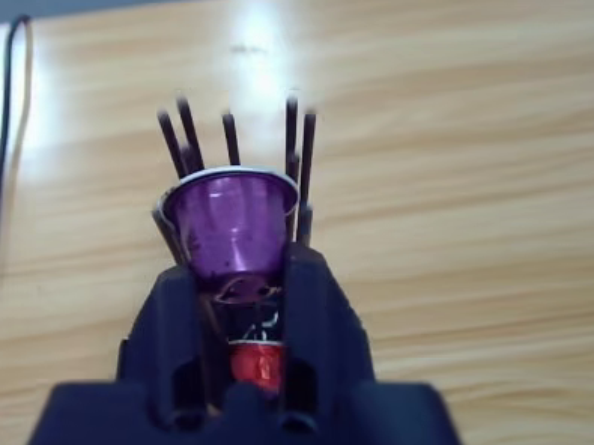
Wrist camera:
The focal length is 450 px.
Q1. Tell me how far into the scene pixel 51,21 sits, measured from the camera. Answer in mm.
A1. About 447 millimeters

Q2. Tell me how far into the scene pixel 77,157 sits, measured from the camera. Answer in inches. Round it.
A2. About 15 inches

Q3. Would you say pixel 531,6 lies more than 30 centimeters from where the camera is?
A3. Yes

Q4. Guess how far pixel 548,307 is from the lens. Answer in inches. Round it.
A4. About 13 inches

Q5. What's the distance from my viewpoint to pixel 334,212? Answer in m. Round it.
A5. About 0.36 meters

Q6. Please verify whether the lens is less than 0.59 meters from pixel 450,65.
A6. Yes

